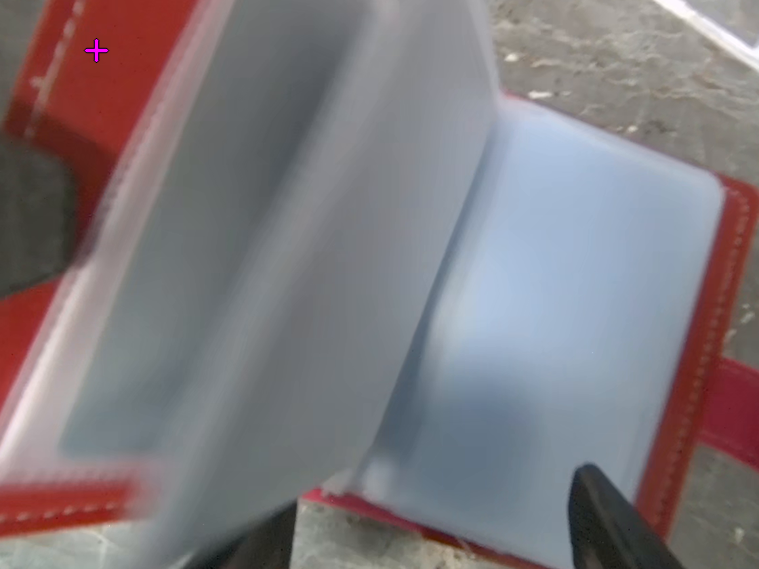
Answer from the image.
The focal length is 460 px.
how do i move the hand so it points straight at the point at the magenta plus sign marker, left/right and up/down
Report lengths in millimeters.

left by 47 millimeters and up by 79 millimeters

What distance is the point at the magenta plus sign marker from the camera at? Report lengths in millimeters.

65 millimeters

